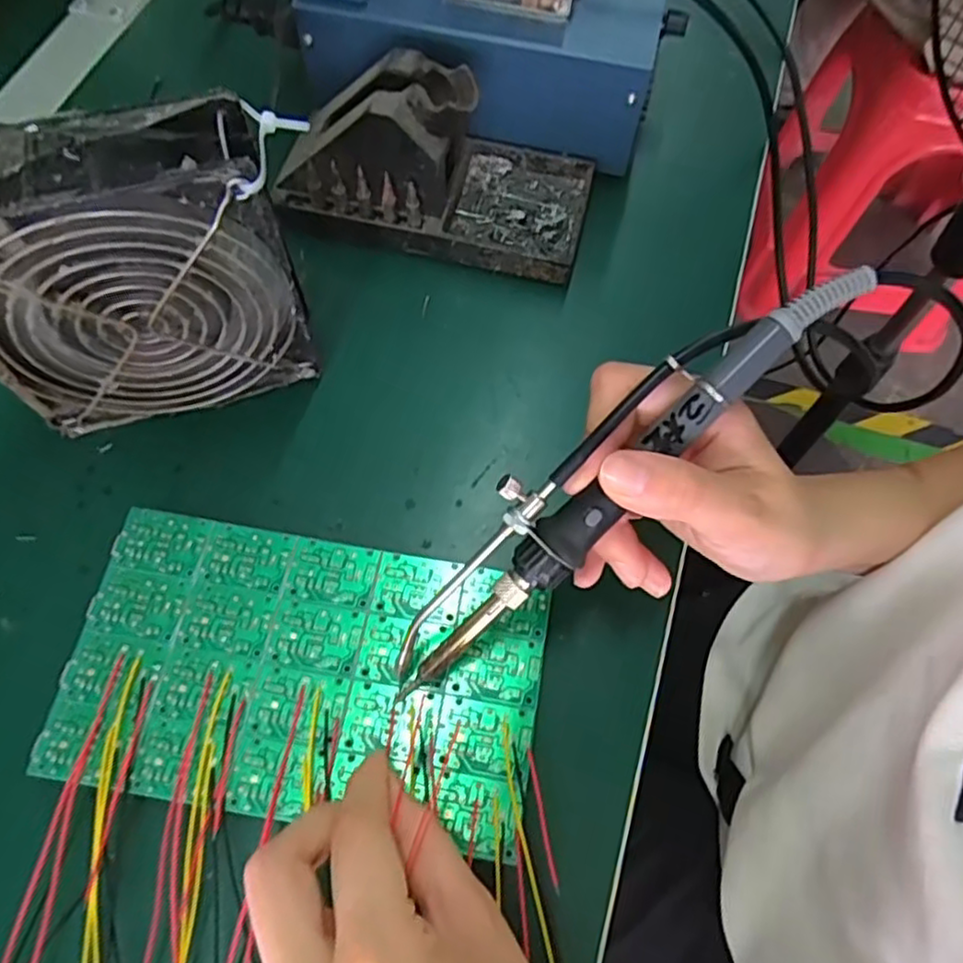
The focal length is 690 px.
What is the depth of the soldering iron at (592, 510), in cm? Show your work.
Edges: (398, 695), (851, 270)
Actual span across the line of sight ≈ 21.0 cm
Apparent span = sqrt((851 - 398)^2 + (695 - 270)^2) = 621 px
Depth = focal length * actual span / apparent span = 690 * 21.0 / 621 = 23.3 cm
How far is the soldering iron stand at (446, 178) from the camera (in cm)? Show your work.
Edges: (293, 143), (583, 225)
Actual span across the line of sight ≈ 15.0 cm
Apparent span = sqrt((583 - 293)^2 + (225 - 143)^2) = 301 px
Depth = focal length * actual span / apparent span = 690 * 15.0 / 301 = 34.4 cm
